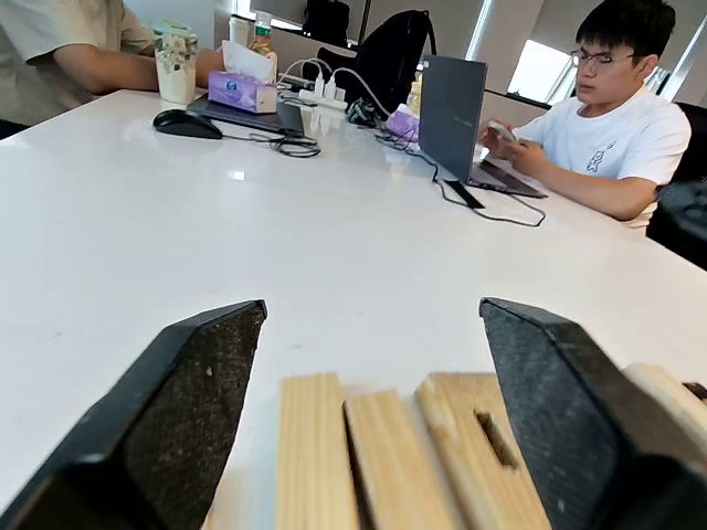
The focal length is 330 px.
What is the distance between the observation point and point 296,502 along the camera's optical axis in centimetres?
14.5

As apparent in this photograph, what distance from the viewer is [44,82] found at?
2.344 feet

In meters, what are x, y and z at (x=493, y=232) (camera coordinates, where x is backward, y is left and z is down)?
(-0.550, -0.212, -0.090)

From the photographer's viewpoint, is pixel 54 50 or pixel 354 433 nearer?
pixel 354 433

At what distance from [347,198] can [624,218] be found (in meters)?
0.757

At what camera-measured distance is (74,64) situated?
664mm

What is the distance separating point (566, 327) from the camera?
0.224ft

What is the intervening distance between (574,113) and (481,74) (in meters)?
0.565

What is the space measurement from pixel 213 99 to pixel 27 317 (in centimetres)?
71.0

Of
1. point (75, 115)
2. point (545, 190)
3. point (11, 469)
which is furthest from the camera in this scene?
point (545, 190)

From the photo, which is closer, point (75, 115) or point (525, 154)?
point (75, 115)

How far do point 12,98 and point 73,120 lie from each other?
0.432m

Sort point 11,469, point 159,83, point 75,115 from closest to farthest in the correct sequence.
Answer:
1. point 11,469
2. point 75,115
3. point 159,83

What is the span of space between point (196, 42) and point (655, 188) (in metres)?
1.110

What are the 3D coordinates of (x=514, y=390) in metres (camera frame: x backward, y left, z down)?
(-0.080, -0.036, 0.024)

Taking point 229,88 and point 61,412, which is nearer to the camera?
point 61,412

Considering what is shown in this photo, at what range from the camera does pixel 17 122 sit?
29.87 inches

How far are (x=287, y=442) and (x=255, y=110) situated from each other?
30.65 inches

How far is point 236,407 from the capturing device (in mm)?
82

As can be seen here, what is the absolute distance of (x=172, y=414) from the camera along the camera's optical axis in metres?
0.057

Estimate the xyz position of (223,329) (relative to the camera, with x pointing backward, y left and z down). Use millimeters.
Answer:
(-76, 32, 10)

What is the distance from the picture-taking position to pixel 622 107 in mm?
913

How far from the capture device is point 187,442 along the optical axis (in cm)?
6.1
